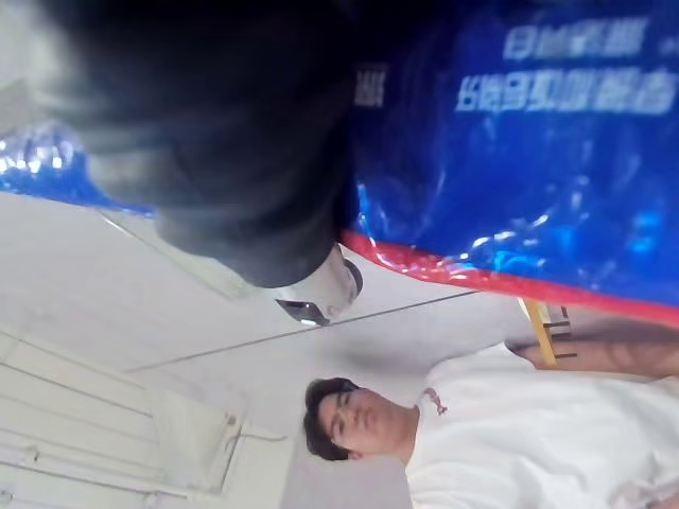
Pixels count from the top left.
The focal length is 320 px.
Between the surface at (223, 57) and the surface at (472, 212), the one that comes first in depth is the surface at (223, 57).
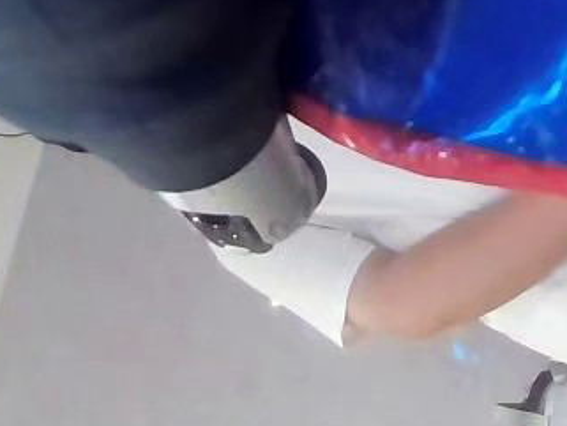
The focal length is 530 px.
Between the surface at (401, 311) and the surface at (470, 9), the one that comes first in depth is the surface at (470, 9).
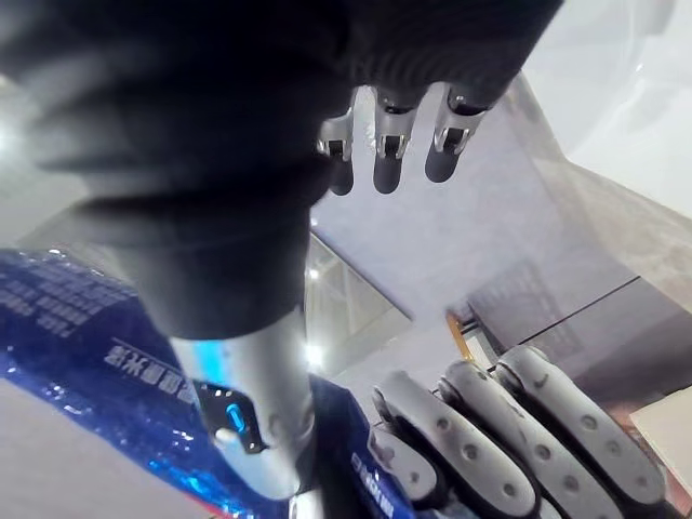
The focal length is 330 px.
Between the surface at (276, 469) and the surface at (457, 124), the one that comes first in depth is the surface at (276, 469).
